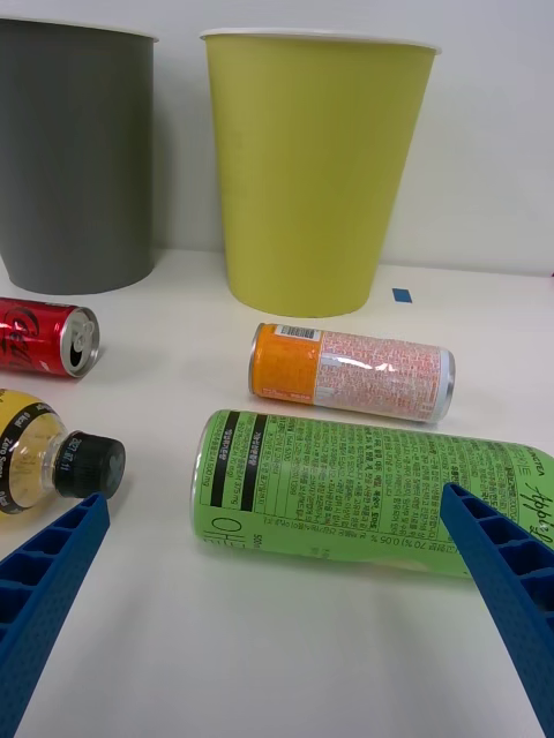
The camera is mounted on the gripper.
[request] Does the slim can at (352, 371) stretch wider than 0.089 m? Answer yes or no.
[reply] No
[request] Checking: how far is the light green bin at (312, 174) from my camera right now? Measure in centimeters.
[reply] 36.7 cm
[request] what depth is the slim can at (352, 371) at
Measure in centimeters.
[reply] 29.4 cm
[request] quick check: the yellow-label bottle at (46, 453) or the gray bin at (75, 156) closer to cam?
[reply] The yellow-label bottle
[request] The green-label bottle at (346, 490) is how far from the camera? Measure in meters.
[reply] 0.188 m
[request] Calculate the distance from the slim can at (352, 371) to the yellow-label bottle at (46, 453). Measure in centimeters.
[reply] 18.2 cm
